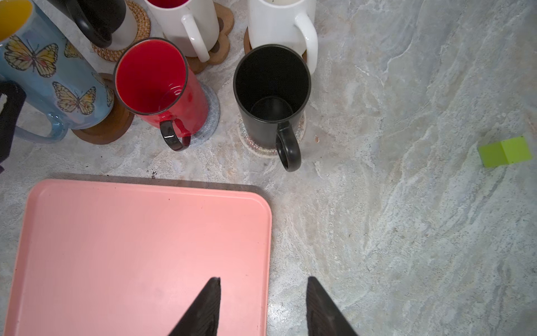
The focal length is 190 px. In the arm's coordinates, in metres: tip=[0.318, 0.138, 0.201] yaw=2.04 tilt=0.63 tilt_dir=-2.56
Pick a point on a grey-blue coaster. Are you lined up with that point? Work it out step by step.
Grey-blue coaster: at (210, 116)
Spot straight below the gripper: (267, 238)
Error right in the image ≈ -0.088 m
Error up in the image ≈ 0.176 m
Image right, in the arm's axes = (cos(yaw), sin(yaw)) = (cos(2.04), sin(2.04)) = (-0.452, 0.892)
Image up, in the arm's axes = (-sin(yaw), cos(yaw)) = (-0.892, -0.452)
Move = error right × image right + error up × image up = -0.088 × (-0.452, 0.892) + 0.176 × (-0.892, -0.452) = (-0.117, -0.158) m
New position = tip + move = (0.318, 0.138) + (-0.117, -0.158) = (0.201, -0.020) m
Distance to move = √((-0.117)² + (-0.158)²) = 0.197 m
Lined up (within 0.02 m)? 0.197 ≥ 0.02, so no
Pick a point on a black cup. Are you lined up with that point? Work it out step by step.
Black cup: at (271, 96)
Spot straight below the gripper: (267, 238)
Error right in the image ≈ 0.008 m
Error up in the image ≈ 0.198 m
Image right, in the arm's axes = (cos(yaw), sin(yaw)) = (cos(2.04), sin(2.04)) = (-0.452, 0.892)
Image up, in the arm's axes = (-sin(yaw), cos(yaw)) = (-0.892, -0.452)
Move = error right × image right + error up × image up = 0.008 × (-0.452, 0.892) + 0.198 × (-0.892, -0.452) = (-0.180, -0.082) m
New position = tip + move = (0.318, 0.138) + (-0.180, -0.082) = (0.138, 0.056) m
Distance to move = √((-0.180)² + (-0.082)²) = 0.198 m
Lined up (within 0.02 m)? 0.198 ≥ 0.02, so no
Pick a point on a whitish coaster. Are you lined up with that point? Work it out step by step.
Whitish coaster: at (261, 150)
Spot straight below the gripper: (267, 238)
Error right in the image ≈ -0.007 m
Error up in the image ≈ 0.123 m
Image right, in the arm's axes = (cos(yaw), sin(yaw)) = (cos(2.04), sin(2.04)) = (-0.452, 0.892)
Image up, in the arm's axes = (-sin(yaw), cos(yaw)) = (-0.892, -0.452)
Move = error right × image right + error up × image up = -0.007 × (-0.452, 0.892) + 0.123 × (-0.892, -0.452) = (-0.107, -0.062) m
New position = tip + move = (0.318, 0.138) + (-0.107, -0.062) = (0.211, 0.076) m
Distance to move = √((-0.107)² + (-0.062)²) = 0.124 m
Lined up (within 0.02 m)? 0.124 ≥ 0.02, so no
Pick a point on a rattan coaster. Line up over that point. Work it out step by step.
Rattan coaster: at (144, 26)
Spot straight below the gripper: (267, 238)
Error right in the image ≈ -0.208 m
Error up in the image ≈ 0.332 m
Image right, in the arm's axes = (cos(yaw), sin(yaw)) = (cos(2.04), sin(2.04)) = (-0.452, 0.892)
Image up, in the arm's axes = (-sin(yaw), cos(yaw)) = (-0.892, -0.452)
Move = error right × image right + error up × image up = -0.208 × (-0.452, 0.892) + 0.332 × (-0.892, -0.452) = (-0.202, -0.336) m
New position = tip + move = (0.318, 0.138) + (-0.202, -0.336) = (0.116, -0.198) m
Distance to move = √((-0.202)² + (-0.336)²) = 0.392 m
Lined up before the move (within 0.02 m)? 0.392 ≥ 0.02, so no
